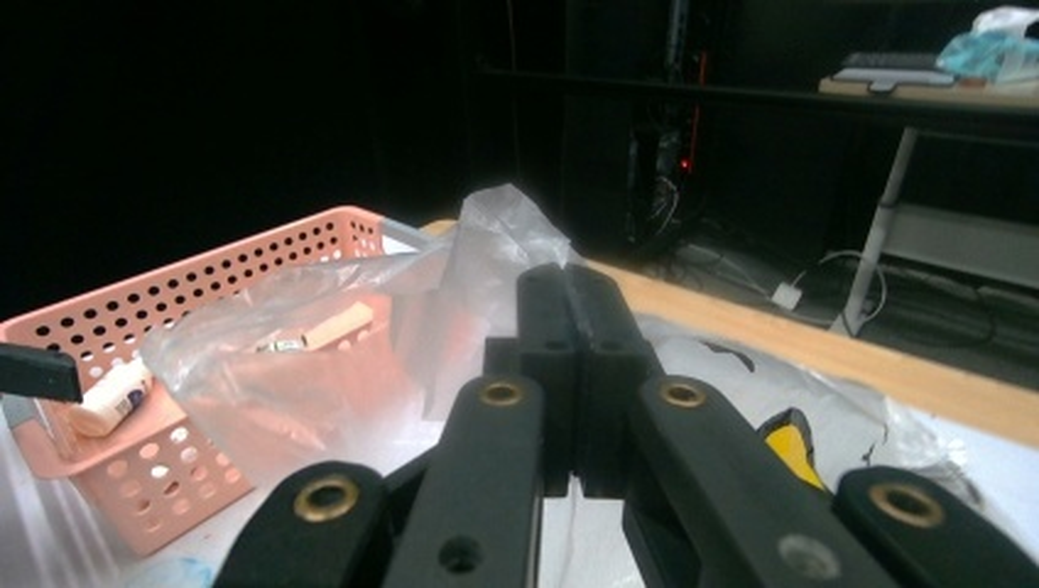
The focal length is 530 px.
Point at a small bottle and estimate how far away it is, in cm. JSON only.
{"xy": [121, 388], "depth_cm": 40.0}
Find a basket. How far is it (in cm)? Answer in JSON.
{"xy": [153, 474], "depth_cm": 28.9}
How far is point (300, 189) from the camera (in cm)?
123.0
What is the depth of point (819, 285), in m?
1.696
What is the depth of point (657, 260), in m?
1.996
